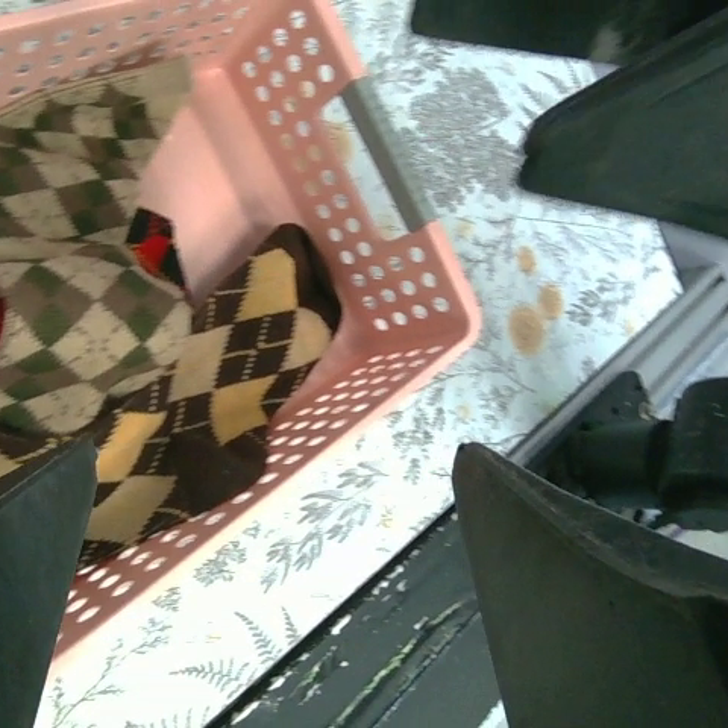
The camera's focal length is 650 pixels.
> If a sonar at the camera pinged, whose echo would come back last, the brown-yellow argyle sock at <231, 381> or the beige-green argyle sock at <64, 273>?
the brown-yellow argyle sock
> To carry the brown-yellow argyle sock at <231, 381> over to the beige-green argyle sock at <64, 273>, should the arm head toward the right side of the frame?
no
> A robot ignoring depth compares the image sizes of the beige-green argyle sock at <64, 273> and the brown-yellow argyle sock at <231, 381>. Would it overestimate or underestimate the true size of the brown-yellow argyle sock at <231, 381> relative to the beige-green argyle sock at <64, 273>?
underestimate
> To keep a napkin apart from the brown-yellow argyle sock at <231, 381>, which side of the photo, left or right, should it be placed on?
right
